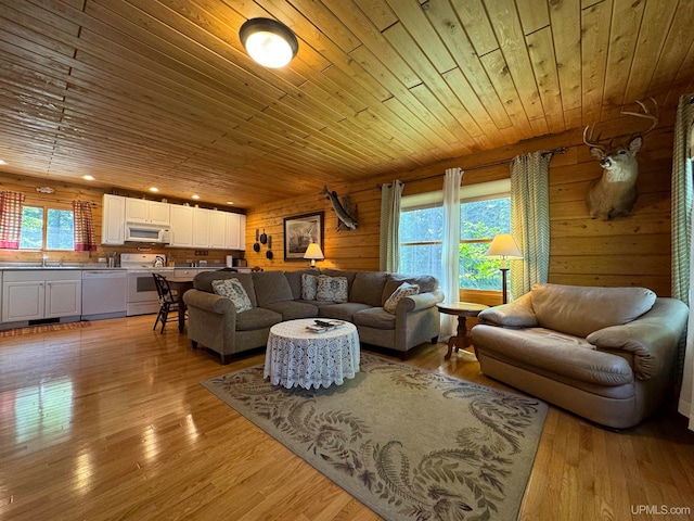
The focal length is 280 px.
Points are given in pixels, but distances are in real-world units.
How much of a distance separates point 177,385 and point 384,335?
6.77 ft

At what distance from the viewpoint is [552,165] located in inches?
122

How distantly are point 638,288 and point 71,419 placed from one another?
4.38m

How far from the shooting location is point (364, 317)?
337 cm

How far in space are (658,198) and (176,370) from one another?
477 cm

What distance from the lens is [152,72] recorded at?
206 centimetres

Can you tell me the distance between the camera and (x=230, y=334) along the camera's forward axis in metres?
2.93

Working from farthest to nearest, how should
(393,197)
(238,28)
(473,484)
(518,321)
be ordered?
(393,197) > (518,321) > (238,28) > (473,484)

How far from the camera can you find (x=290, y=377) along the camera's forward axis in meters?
2.31

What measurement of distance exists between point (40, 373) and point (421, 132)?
14.6 feet

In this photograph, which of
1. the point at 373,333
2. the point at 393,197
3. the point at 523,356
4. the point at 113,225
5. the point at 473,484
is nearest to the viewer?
the point at 473,484

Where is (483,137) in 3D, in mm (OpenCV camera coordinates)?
(1548, -1400, 3209)

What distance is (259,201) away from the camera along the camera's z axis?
6543mm

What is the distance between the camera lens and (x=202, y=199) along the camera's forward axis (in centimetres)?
642

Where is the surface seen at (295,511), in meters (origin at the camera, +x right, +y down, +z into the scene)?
(-0.22, 1.09, 1.23)

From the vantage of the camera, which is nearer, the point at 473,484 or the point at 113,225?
the point at 473,484

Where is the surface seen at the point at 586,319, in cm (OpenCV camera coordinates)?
(203, 50, 240)

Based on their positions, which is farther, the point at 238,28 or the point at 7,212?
the point at 7,212

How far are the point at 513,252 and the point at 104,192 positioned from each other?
6968 mm

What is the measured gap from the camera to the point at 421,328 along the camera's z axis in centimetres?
336

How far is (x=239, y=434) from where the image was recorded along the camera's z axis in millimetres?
1770

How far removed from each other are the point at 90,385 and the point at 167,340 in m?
1.43

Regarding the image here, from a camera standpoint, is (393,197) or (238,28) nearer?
(238,28)
